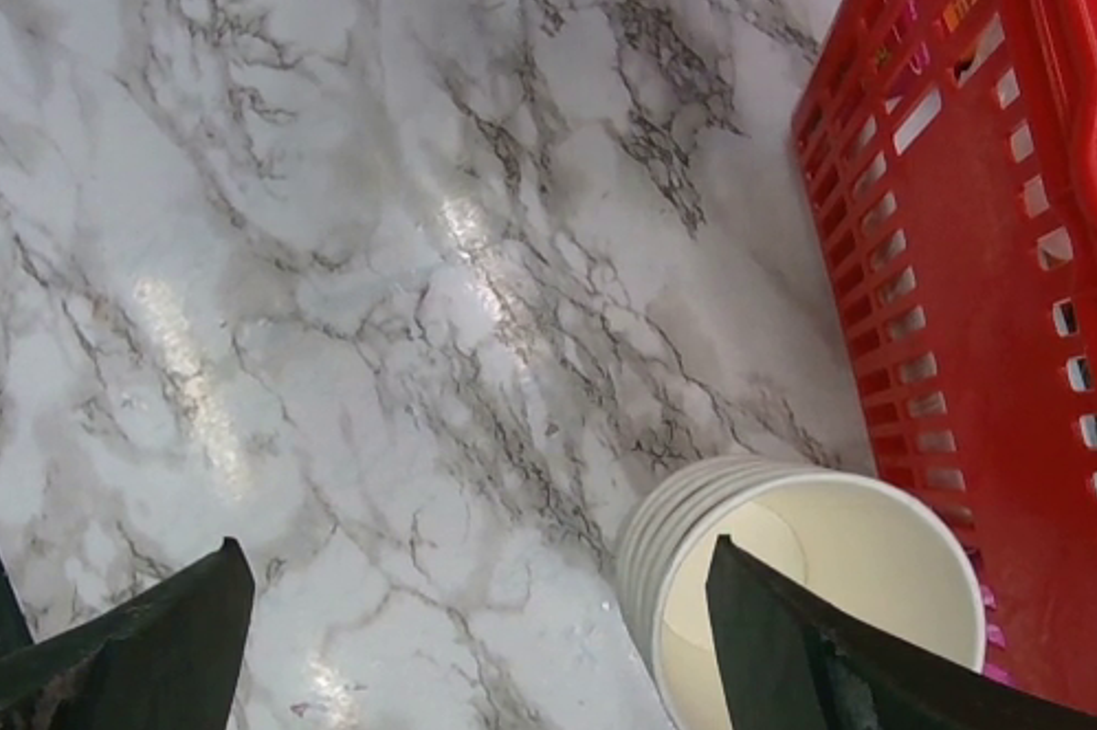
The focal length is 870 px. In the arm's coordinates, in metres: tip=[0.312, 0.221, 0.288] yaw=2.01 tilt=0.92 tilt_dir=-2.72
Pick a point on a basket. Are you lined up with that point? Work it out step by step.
Basket: pixel (996, 223)
Spot straight below the gripper: (486, 523)
Error right in the image ≈ 0.150 m
Error up in the image ≈ 0.091 m
Image right, in the arm's axes = (cos(yaw), sin(yaw)) = (cos(2.01), sin(2.01)) = (-0.425, 0.905)
Image up, in the arm's axes = (-sin(yaw), cos(yaw)) = (-0.905, -0.425)
Move = error right · image right + error up · image up = 0.150 · (-0.425, 0.905) + 0.091 · (-0.905, -0.425) = (-0.146, 0.097) m
Target = tip + move = (0.312, 0.221) + (-0.146, 0.097) = (0.166, 0.318) m
Distance to move = √((-0.146)² + 0.097²) = 0.175 m
Lined up (within 0.02 m)? 0.175 ≥ 0.02, so no
